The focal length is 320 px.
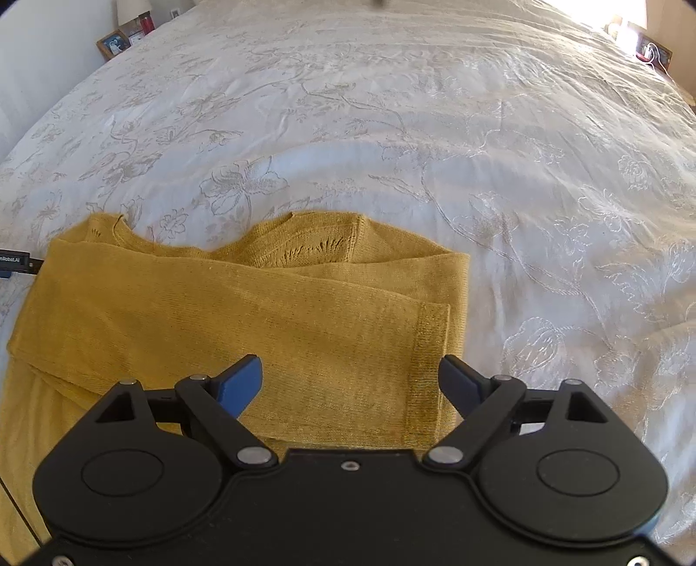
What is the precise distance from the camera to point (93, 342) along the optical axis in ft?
0.60

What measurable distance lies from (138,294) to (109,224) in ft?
0.36

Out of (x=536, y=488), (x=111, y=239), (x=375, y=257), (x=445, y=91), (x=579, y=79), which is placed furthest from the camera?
(x=579, y=79)

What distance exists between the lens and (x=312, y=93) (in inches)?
12.99

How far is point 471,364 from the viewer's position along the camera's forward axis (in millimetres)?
173

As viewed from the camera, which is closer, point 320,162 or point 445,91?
point 320,162

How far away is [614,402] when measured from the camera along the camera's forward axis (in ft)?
0.46

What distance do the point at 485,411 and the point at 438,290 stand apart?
12.0 cm

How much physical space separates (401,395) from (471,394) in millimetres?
63

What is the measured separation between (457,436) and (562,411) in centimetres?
3.1

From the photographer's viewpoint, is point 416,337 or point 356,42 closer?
point 416,337

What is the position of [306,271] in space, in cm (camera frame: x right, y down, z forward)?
(-2.8, -0.9, 19.7)

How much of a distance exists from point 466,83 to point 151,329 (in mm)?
431

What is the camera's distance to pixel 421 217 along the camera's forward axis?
218 mm

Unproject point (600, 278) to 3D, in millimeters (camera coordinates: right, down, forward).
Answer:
(177, -5, 182)

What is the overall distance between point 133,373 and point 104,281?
9.6cm

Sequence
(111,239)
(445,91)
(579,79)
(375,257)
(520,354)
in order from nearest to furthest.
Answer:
1. (520,354)
2. (375,257)
3. (111,239)
4. (445,91)
5. (579,79)

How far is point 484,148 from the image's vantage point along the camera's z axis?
10.05 inches

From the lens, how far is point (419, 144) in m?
0.26

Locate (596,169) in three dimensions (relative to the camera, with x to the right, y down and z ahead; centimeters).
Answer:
(24.3, -11.6, 23.9)

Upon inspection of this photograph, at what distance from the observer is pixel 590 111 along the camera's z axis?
30.3cm

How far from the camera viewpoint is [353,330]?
0.582 ft

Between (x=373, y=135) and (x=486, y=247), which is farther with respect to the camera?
(x=373, y=135)
